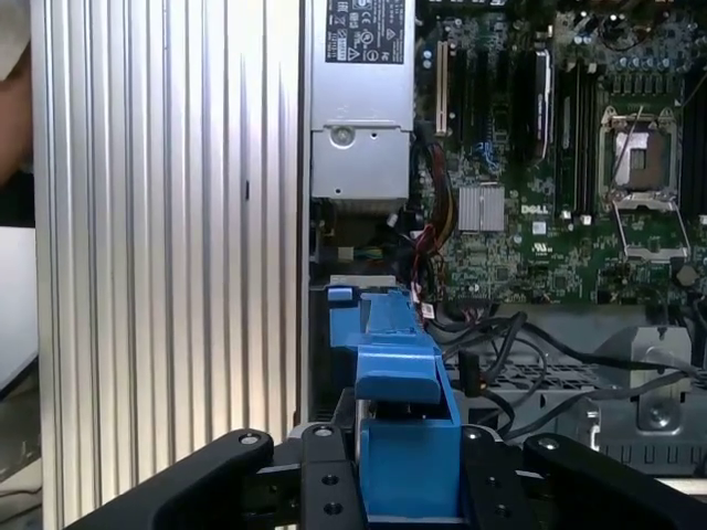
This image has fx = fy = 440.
Input: What's the distance from my viewpoint to the surface at x=234, y=192?
A: 44.4 cm
B: 93.6 cm
C: 64.5 cm
D: 135.8 cm
Output: A: 44.4 cm
Input: What's the z-distance of the disk at x=403, y=431 from the camera?
A: 10.7 cm
B: 2.8 cm
C: 20.9 cm
D: 5.5 cm
Output: A: 10.7 cm
Input: If you measured from the camera, how much farther would the circuit board at x=519, y=221 be than the surface at x=396, y=179?
A: 23.4 cm
B: 14.6 cm
C: 37.5 cm
Output: B: 14.6 cm
